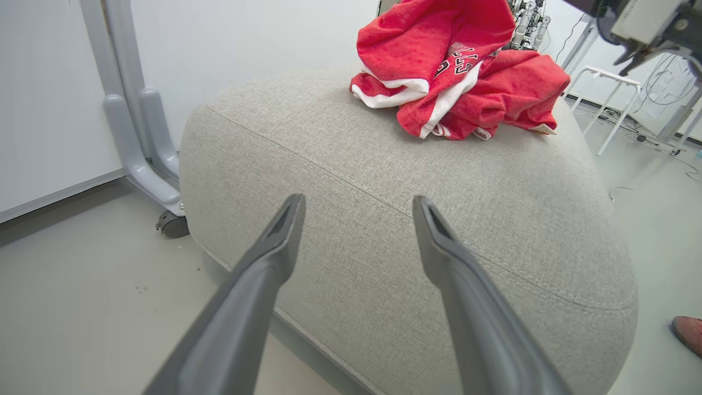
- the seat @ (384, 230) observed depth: 0.229 m
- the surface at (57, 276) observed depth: 0.430 m
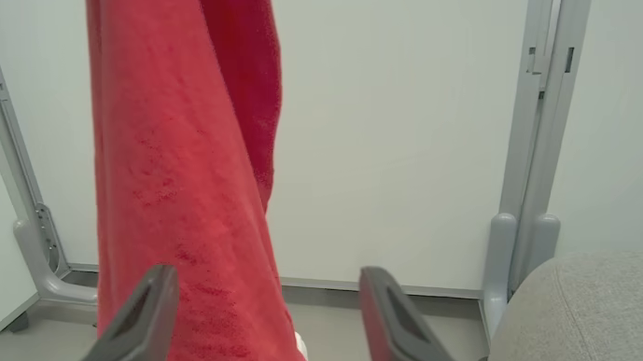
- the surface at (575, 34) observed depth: 0.732 m
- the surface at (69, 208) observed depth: 0.966 m
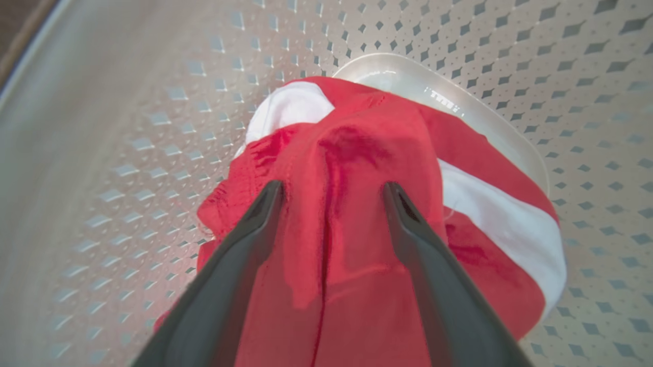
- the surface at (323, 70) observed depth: 0.162 m
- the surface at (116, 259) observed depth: 0.114 m
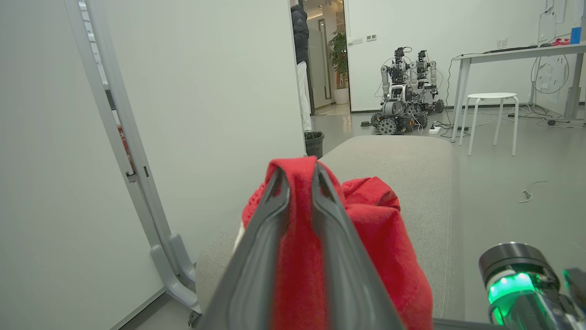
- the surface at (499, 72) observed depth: 2.726 m
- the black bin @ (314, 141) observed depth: 1.626 m
